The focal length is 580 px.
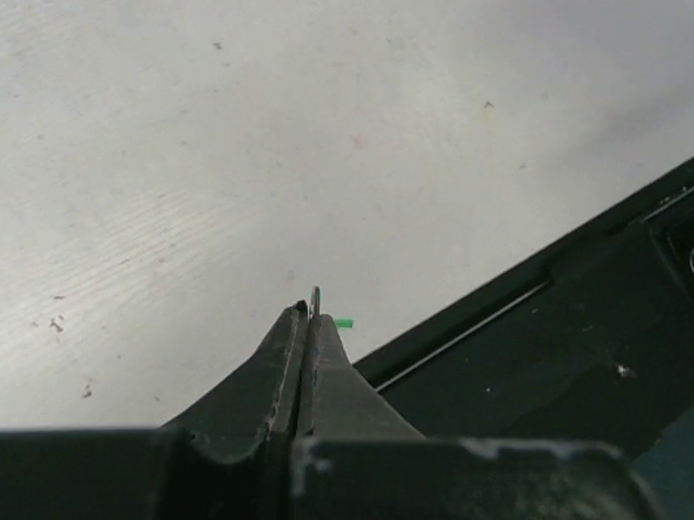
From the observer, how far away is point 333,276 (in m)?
0.373

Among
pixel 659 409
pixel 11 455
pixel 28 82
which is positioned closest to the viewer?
pixel 11 455

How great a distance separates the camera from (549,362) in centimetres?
40.1

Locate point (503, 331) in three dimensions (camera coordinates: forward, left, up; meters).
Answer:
(0.396, -0.106, -0.048)

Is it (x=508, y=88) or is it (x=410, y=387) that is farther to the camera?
(x=508, y=88)

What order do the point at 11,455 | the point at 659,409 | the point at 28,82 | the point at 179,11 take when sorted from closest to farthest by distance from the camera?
the point at 11,455, the point at 28,82, the point at 179,11, the point at 659,409

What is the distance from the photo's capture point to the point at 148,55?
14.25 inches

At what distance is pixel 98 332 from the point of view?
33.6 centimetres

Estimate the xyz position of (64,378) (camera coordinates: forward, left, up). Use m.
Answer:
(0.329, 0.163, -0.068)

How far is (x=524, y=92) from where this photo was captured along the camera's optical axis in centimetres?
42.1

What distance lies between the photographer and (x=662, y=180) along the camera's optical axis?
44.0 centimetres

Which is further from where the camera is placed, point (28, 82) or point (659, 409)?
point (659, 409)

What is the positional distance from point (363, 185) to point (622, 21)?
0.818 feet

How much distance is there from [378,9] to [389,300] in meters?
0.201

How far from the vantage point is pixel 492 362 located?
1.283 feet

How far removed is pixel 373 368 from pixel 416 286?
6.0cm

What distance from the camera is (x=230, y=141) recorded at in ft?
1.206

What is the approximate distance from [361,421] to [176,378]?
28.7 centimetres

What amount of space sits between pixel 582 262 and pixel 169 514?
1.374ft

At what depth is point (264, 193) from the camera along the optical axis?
0.369m

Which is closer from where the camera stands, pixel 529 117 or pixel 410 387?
pixel 410 387

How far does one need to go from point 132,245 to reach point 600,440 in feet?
1.095

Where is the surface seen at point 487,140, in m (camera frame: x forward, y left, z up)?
(0.410, -0.098, 0.084)
